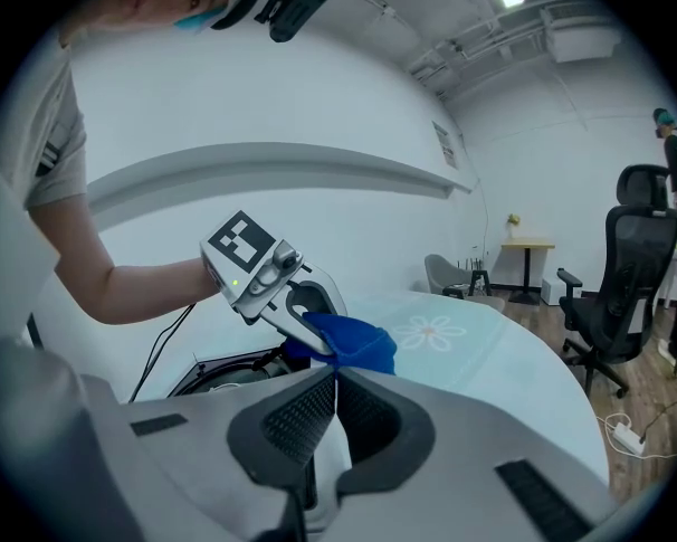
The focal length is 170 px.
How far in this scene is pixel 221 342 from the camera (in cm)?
48.5

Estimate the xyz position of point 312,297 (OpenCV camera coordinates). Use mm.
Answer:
(-36, 36, 226)

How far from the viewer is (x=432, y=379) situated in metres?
0.21

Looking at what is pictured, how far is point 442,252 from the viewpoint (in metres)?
1.58

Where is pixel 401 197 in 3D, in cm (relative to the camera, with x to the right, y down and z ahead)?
(49.5, -58.7, 124.3)

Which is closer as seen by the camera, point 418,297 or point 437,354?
point 437,354

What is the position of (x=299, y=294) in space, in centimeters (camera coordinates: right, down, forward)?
(-5.1, 3.1, 22.1)

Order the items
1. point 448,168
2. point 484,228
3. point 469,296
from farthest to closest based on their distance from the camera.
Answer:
1. point 484,228
2. point 448,168
3. point 469,296

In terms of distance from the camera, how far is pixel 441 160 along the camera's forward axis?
1389 mm

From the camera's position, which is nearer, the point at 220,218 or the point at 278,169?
the point at 220,218

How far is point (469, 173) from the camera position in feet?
5.92

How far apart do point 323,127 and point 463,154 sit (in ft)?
7.17

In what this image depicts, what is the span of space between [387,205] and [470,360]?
44.56 inches

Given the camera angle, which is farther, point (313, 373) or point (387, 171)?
point (387, 171)

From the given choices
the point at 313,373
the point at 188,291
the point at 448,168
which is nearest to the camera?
the point at 313,373

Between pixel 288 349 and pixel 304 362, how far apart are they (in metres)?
0.03

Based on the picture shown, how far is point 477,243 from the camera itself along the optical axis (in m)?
1.90

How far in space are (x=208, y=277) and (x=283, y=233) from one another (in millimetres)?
635

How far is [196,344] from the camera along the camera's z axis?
1.617ft

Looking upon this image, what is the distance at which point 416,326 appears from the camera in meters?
0.36

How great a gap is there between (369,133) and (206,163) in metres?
0.91

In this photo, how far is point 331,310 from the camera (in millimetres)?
208

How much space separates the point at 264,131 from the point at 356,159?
1.768ft
